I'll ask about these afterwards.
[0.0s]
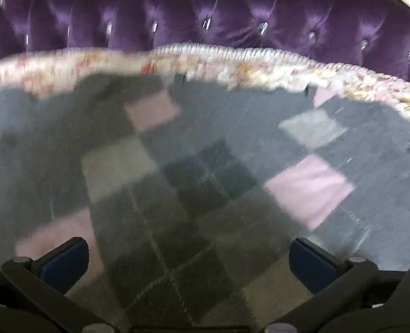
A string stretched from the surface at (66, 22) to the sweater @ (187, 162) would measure 0.464 m.
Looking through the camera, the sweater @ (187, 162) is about 0.227 m away.
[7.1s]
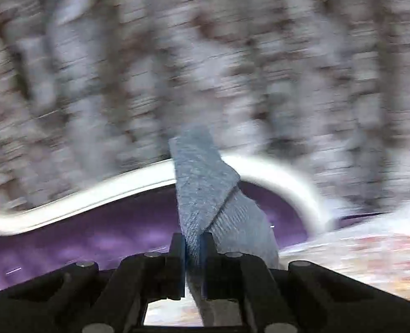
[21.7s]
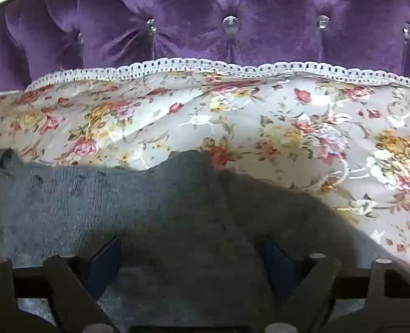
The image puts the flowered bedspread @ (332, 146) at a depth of 0.195 m.
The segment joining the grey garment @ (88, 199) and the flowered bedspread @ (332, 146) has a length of 0.158 m.
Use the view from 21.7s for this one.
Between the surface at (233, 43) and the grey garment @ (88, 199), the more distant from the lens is the surface at (233, 43).
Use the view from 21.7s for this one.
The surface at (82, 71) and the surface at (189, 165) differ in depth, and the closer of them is the surface at (189, 165).
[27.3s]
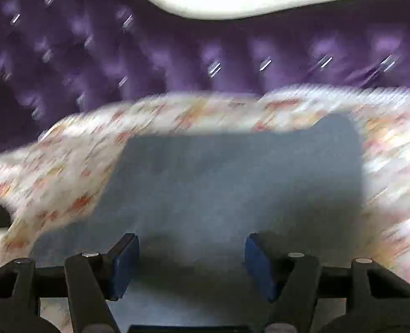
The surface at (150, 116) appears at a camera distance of 0.437 m.
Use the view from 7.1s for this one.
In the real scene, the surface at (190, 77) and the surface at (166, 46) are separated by 0.062 m, point to point.
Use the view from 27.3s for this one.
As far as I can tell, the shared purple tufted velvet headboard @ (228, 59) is 0.472 m from the camera.
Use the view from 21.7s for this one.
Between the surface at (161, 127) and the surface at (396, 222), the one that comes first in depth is the surface at (396, 222).
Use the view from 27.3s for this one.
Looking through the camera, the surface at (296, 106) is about 0.382 m away.
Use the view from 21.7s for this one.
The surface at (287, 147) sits 0.199 m from the camera.
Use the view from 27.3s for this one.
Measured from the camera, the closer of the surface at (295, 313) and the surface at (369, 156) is the surface at (295, 313).
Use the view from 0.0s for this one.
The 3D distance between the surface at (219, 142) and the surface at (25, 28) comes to 0.513 m.
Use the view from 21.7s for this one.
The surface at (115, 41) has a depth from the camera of 0.308 m.
